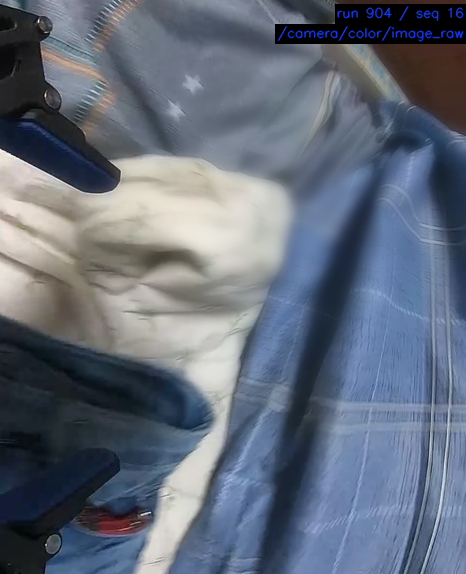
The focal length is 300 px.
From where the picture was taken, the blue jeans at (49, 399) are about 14.4 centimetres away.
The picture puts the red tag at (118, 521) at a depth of 15.4 centimetres.
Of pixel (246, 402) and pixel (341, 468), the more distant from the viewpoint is pixel (246, 402).
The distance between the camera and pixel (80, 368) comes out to 15.6 centimetres.
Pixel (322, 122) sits 26.0 centimetres from the camera.
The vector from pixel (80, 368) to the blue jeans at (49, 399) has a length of 2.8 centimetres.
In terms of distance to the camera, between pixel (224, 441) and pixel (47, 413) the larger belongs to pixel (224, 441).
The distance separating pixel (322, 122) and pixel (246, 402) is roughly 27.2 centimetres.
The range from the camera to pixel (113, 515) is 15.3 centimetres.
